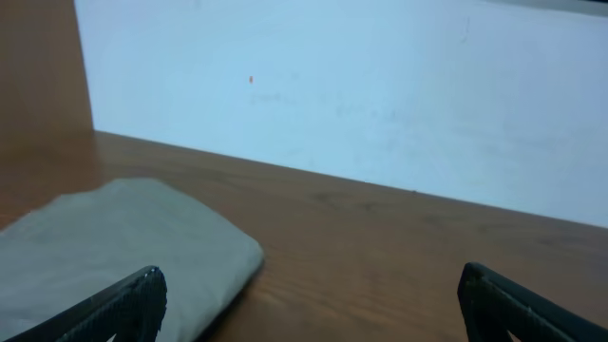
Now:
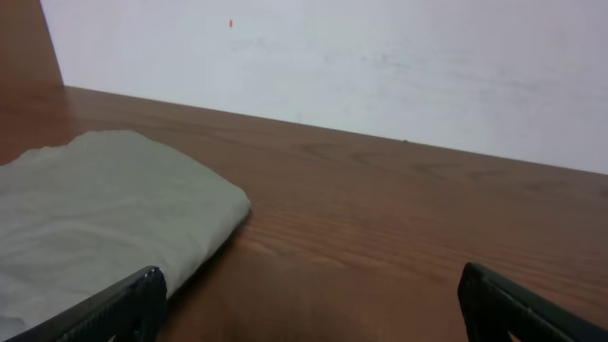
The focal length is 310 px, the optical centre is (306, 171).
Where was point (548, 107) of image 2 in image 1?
[556, 162]
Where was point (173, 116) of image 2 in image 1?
[193, 162]
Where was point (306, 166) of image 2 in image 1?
[317, 215]
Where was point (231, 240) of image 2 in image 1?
[244, 291]
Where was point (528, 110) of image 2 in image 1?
[536, 165]
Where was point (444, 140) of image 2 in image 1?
[453, 191]
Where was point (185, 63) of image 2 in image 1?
[207, 113]
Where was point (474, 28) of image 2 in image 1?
[479, 89]
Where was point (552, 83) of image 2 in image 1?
[557, 139]
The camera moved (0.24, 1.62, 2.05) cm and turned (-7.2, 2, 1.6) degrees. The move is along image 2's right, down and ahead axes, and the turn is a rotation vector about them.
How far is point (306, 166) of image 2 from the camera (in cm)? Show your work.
In image 1: (317, 215)
Lens distortion: small
Corrected for the turn = (317, 215) rotated by (7.2, -2, -1.6) degrees = (307, 176)
Shift in y = 176 - 166 = 10 px
Pixels from centre = 176 - 171 = 5 px
Depth = (focal length * move down - pixels from centre * move ahead) / shift = (310 * 1.62 - 5 * 2.05) / 10 = (502.2 - 10.25) / 10 = 491.95 / 10 = 49.2 cm
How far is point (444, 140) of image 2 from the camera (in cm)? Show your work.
In image 1: (453, 191)
Lens distortion: small
Corrected for the turn = (453, 191) rotated by (7.2, -2, -1.6) degrees = (440, 148)
Shift in y = 148 - 140 = 8 px, too small to triangulate
Estimated depth: about 61.5 cm
